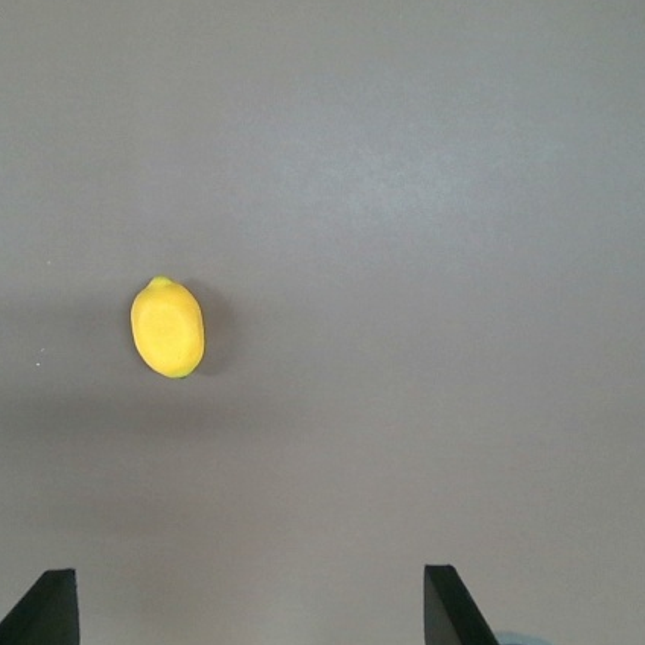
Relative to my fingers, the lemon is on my left.
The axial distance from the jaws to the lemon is 34.8 cm.
